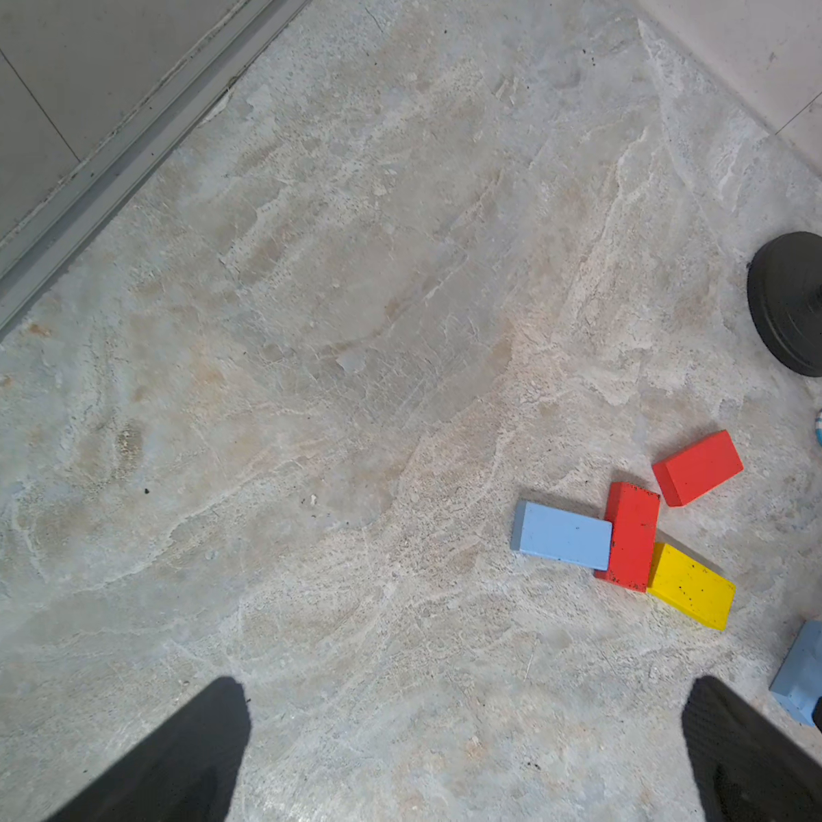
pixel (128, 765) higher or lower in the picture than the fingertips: Lower.
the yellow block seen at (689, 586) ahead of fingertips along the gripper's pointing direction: 15.6 cm.
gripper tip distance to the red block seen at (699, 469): 26.1 cm.
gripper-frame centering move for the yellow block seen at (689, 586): Right 14.1 cm, down 12.7 cm.
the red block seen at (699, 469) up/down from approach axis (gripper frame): Down 7.1 cm.
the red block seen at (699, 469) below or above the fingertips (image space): Above.
